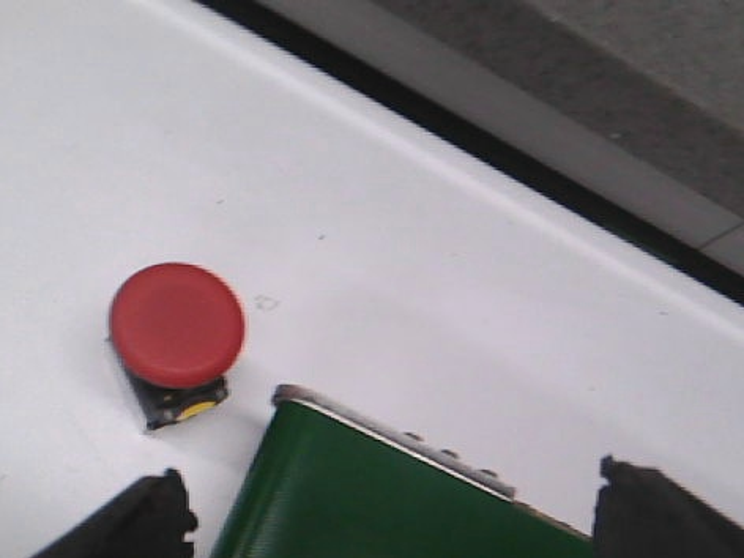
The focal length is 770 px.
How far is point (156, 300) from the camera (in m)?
0.23
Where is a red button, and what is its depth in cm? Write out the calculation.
Pixel: (175, 316)
Opposite edges: (111, 326), (243, 326)
Size in the image = 243 - 111 = 132 px
Real size ≈ 3.7 cm
Distance = focal length × real size / size in the image = 770 × 3.7 / 132 = 21.6 cm
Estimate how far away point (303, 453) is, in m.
0.23
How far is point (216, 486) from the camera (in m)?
0.28
